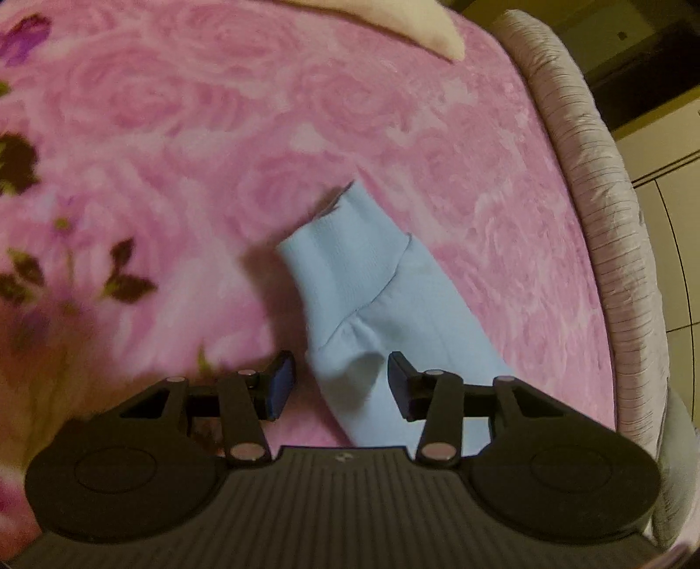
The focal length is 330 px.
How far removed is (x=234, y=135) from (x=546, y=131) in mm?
628

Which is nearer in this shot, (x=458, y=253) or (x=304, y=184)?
(x=304, y=184)

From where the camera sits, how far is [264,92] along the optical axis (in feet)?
0.587

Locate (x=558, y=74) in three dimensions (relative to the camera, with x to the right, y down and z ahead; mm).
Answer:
(430, -434, 458)

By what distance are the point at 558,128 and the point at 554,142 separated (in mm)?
31

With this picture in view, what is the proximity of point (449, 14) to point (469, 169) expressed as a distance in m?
0.400

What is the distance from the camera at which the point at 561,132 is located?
0.486 meters

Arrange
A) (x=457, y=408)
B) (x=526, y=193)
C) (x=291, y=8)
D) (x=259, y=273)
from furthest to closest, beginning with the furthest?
(x=526, y=193)
(x=291, y=8)
(x=259, y=273)
(x=457, y=408)

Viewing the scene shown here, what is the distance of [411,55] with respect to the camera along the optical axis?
0.309 m

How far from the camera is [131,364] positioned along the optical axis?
0.369 feet

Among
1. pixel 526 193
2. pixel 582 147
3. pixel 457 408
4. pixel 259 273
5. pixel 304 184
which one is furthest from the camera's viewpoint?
pixel 582 147

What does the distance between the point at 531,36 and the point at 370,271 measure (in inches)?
29.18

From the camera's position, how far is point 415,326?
0.177 metres

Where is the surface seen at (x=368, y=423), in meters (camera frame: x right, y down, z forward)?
(0.011, 0.067, 0.157)

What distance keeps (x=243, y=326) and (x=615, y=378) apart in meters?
0.679

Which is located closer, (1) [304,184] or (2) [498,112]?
(1) [304,184]

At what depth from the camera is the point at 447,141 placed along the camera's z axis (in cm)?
29.7

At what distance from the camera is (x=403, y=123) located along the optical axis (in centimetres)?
26.0

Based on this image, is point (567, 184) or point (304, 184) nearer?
point (304, 184)

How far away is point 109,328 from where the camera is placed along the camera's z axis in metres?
0.110

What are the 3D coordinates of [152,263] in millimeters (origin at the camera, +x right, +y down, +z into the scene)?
(-83, -11, 126)

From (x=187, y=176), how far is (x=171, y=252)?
4.0 centimetres

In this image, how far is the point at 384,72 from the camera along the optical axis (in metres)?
0.265
